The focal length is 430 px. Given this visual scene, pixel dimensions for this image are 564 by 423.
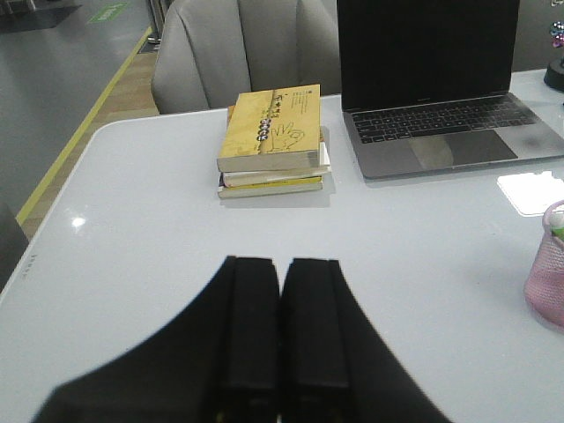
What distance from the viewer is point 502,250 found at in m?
0.503

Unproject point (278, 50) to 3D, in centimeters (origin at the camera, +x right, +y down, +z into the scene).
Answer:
(-1.2, -35.4, 108.8)

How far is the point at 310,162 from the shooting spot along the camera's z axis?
0.603m

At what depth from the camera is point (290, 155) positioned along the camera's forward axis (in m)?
0.599

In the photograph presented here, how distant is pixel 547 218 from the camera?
1.285 ft

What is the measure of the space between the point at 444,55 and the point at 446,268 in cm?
42.6

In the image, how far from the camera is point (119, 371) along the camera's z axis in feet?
0.224

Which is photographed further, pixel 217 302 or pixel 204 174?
pixel 204 174

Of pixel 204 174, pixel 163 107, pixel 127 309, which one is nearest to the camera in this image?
pixel 127 309

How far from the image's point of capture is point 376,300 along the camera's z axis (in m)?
0.466

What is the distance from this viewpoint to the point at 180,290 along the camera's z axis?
19.96 inches

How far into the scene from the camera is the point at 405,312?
0.451 m

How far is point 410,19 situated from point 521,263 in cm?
43.9

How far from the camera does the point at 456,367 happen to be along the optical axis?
39.9 centimetres

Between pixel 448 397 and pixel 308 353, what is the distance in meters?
0.363

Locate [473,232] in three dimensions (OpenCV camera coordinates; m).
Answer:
(0.233, 0.049, 0.530)

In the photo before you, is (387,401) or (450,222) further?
(450,222)

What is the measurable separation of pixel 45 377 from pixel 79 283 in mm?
124

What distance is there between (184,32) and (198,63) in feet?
0.249

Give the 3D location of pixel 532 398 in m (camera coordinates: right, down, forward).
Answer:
(0.213, 0.176, 0.370)

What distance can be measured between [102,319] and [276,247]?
0.215 metres

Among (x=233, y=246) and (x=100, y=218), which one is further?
(x=100, y=218)

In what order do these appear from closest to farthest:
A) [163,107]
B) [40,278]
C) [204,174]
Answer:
[40,278] < [204,174] < [163,107]
